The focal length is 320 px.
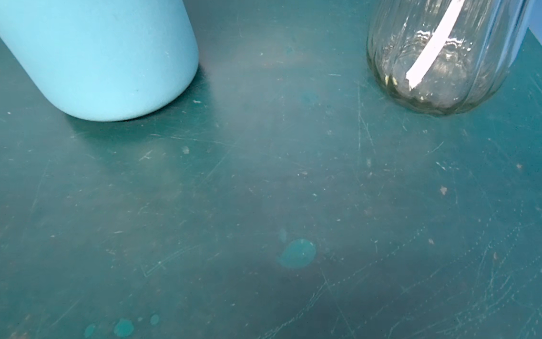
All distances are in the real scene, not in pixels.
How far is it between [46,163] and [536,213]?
0.986 ft

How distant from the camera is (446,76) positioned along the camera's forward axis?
7.64 inches

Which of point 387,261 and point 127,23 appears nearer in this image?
point 387,261

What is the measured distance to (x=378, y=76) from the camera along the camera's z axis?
23.7cm

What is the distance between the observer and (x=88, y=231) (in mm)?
191

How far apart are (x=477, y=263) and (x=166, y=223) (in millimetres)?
176

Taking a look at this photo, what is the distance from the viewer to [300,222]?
7.22 inches

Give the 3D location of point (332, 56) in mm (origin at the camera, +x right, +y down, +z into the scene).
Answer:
(53, -87, 269)

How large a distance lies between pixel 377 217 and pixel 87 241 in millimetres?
159

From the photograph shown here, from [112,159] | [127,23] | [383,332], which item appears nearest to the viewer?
[383,332]

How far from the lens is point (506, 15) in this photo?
0.167 metres

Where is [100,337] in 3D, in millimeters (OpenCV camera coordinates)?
(-76, 72, 158)

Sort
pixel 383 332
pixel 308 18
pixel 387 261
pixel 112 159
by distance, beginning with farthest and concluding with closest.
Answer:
pixel 308 18 → pixel 112 159 → pixel 387 261 → pixel 383 332

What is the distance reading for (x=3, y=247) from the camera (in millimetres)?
190

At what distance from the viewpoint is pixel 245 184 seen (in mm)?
202

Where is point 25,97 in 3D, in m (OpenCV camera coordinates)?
(-0.162, -0.043, 0.255)

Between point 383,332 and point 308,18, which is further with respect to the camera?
point 308,18

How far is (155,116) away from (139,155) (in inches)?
1.26

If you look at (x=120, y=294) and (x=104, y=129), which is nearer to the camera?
(x=120, y=294)

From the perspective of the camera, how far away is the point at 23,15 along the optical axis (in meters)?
0.183

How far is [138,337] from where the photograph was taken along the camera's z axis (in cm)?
15.6

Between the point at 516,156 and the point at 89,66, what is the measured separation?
26.9 cm

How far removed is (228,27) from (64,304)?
0.735ft
